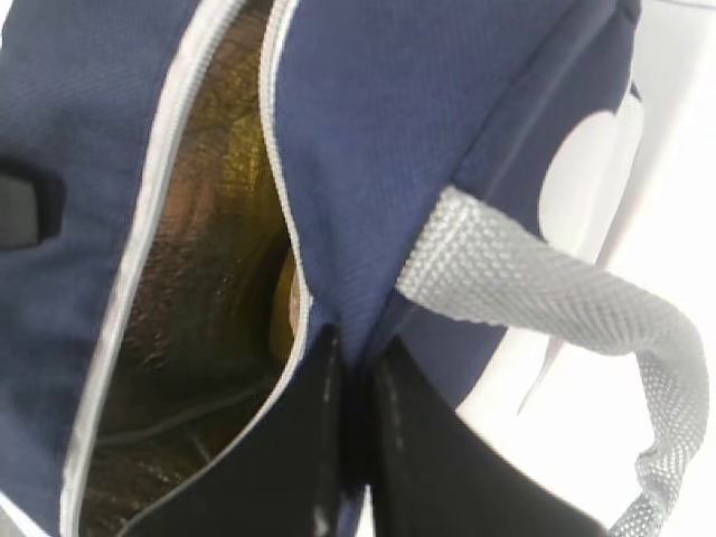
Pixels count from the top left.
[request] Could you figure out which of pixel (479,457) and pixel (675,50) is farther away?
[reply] Pixel (675,50)
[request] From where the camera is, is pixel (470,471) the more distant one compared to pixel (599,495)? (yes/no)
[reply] No
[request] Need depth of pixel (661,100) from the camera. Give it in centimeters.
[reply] 28.6 centimetres
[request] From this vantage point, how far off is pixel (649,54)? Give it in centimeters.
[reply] 29.1 centimetres
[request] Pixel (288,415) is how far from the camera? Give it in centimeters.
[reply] 8.2 centimetres
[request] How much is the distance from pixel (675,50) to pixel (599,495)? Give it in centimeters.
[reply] 23.2 centimetres
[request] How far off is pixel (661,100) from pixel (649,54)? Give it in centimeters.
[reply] 2.6 centimetres
